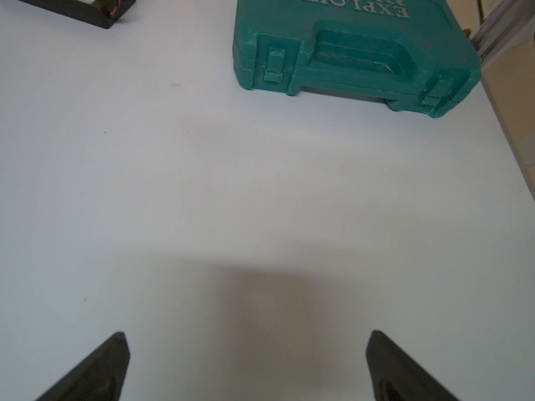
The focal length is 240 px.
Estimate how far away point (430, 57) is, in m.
0.23
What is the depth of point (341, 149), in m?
0.24
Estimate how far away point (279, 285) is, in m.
0.17
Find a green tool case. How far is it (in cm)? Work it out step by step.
Pixel: (389, 49)
Endpoints: (233, 57), (478, 57)
Span in the image = 478 - 233 = 245 px
True span ≈ 23.9 cm
Distance from the camera = focal length × true span / span in the image = 240 × 23.9 / 245 = 23.4 cm
